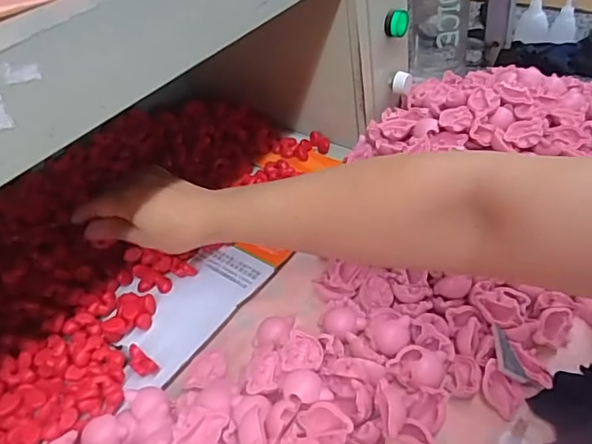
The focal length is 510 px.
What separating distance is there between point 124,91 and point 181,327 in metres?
0.217

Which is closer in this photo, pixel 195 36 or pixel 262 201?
pixel 195 36

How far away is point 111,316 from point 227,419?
0.544ft

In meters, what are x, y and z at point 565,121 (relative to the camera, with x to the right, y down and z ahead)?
(0.267, -0.099, 0.495)

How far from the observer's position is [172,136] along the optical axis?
2.046 ft

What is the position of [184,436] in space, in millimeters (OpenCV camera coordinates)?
(-69, 131, 332)

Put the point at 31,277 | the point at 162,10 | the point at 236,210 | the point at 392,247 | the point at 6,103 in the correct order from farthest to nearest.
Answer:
the point at 31,277 → the point at 236,210 → the point at 392,247 → the point at 162,10 → the point at 6,103

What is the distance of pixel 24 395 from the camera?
1.288 feet

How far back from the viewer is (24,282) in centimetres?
46.6

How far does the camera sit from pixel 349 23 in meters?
0.460

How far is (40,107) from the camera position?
0.260 m

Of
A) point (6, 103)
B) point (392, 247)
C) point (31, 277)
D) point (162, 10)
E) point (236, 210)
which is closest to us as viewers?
point (6, 103)

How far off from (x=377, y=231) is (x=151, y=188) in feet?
0.641

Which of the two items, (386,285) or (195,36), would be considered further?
(386,285)

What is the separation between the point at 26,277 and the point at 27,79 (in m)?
0.271

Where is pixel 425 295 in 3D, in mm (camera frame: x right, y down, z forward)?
(104, 58, 416)

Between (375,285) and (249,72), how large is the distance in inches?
11.36

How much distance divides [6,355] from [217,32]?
0.977 ft

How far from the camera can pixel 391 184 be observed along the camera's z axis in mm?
340

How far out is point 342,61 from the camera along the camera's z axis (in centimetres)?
50.4

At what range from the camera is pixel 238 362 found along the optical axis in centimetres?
41.9

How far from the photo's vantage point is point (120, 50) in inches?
11.36

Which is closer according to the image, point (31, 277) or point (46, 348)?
point (46, 348)
